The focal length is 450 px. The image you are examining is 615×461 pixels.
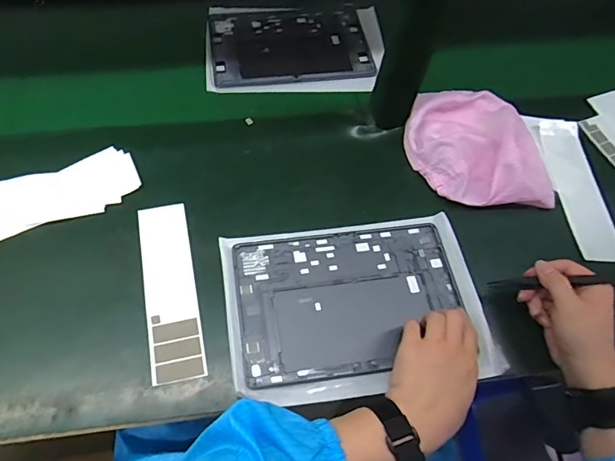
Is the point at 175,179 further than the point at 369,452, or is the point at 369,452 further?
the point at 175,179

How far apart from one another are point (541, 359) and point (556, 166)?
0.961 feet

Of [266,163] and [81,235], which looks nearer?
[81,235]

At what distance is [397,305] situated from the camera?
52.0 cm

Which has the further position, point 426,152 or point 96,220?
point 426,152

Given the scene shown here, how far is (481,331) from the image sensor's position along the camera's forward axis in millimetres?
507

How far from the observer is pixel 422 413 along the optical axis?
420 mm

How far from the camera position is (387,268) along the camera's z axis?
543 mm

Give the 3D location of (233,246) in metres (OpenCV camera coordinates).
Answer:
(-0.090, 0.019, 0.534)

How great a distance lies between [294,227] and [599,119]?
47.9 centimetres

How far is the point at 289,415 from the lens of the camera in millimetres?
389

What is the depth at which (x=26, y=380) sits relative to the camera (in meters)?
0.449

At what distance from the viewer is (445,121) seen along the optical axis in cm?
64.1

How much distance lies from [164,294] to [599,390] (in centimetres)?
46.1

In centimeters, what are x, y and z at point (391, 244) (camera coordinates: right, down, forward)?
(10.3, 1.8, 55.9)

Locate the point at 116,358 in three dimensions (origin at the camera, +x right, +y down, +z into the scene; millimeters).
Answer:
(-205, 138, 466)

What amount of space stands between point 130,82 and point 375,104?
378 mm

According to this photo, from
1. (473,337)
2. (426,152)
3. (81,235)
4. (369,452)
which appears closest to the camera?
(369,452)

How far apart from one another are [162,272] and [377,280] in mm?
255

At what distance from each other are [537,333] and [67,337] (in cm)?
52.3

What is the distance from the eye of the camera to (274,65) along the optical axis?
731mm

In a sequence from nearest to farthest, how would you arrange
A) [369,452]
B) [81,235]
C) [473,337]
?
[369,452] → [473,337] → [81,235]

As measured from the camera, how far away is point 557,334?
482mm
